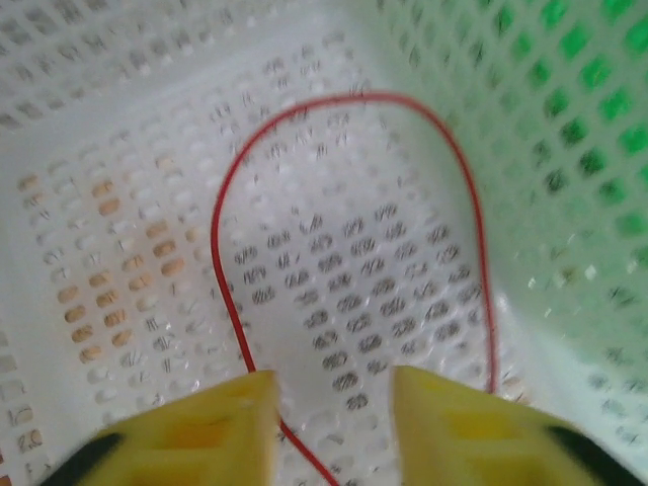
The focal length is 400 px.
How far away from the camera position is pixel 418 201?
173mm

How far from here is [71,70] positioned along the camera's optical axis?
0.548 feet

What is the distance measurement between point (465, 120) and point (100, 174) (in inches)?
6.31

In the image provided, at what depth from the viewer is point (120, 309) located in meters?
0.171

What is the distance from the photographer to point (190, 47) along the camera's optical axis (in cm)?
17.8

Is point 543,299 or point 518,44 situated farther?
point 543,299

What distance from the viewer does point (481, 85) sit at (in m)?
0.137

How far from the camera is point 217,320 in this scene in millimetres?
169

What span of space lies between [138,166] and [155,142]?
1.4 cm

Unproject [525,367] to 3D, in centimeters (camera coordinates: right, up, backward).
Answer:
(8.2, -5.1, -16.2)

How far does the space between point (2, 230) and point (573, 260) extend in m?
0.232

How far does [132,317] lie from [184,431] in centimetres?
11.4

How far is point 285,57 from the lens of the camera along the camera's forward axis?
0.183 meters

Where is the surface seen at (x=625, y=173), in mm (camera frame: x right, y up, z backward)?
(80, 19, -104)

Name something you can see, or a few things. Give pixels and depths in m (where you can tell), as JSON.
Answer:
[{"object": "red cable", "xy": [216, 255]}, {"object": "white basket", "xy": [90, 122], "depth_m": 0.180}]

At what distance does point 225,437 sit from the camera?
6.7 centimetres

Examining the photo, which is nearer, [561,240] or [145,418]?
[145,418]
